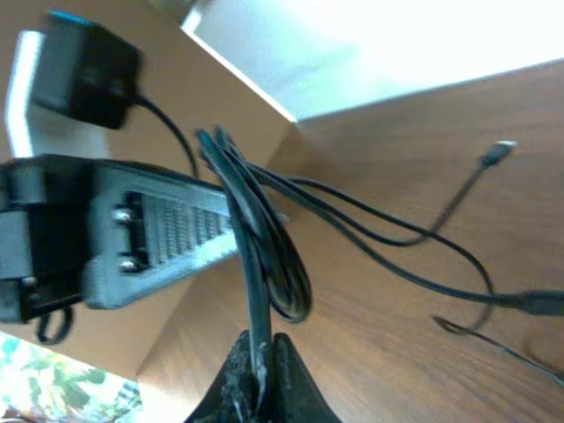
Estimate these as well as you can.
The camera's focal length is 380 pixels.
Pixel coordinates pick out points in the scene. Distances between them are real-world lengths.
I'd like to know the distance between the spot at <223, 46> and the spot at <147, 189>.
32.8 inches

I'd like to know the distance between the spot at <87, 369> and the spot at <447, 326>.
99.7 inches

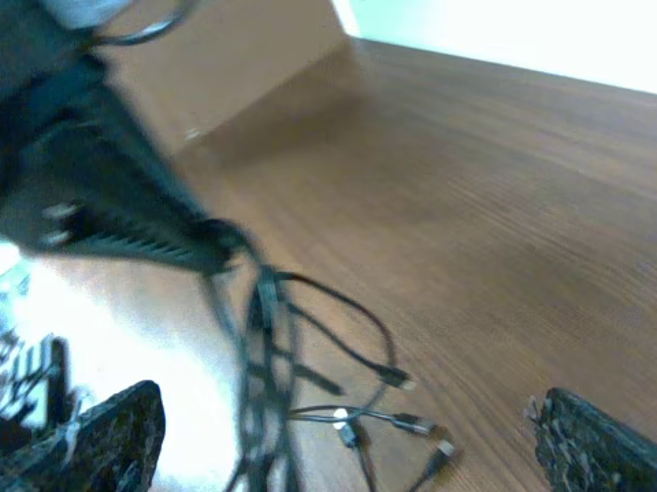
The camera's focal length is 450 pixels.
I'd like to know the distance between the spot at <371, 342> and the spot at <379, 43>.
28.4 inches

I'd like to know the distance between the spot at <393, 193> and the spot at <475, 234>.
5.3 inches

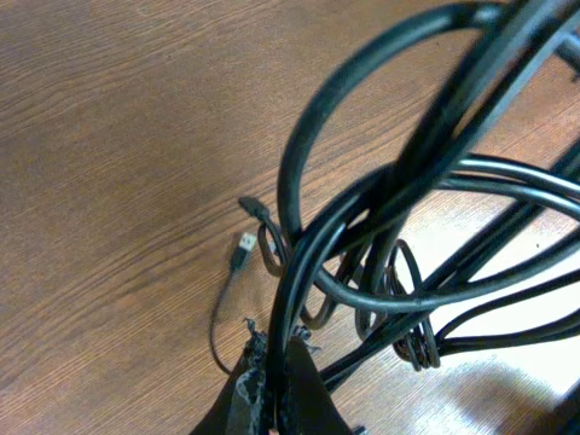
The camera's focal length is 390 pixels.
I'd like to know the distance between the spot at <270, 215> and the spot at <13, 411>.
9.5 inches

I'd like to know the distance between the spot at <250, 363> and the spot at <267, 63>.
13.6 inches

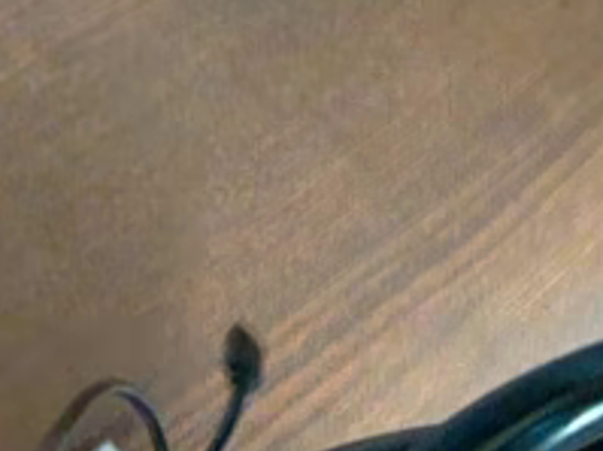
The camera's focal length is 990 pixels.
I'd like to know the distance between the spot at <59, 186> and the spot at <595, 219>.
8.7 inches

I'd like to know the distance between the spot at <140, 413> and the spot at <577, 158>.
8.5 inches

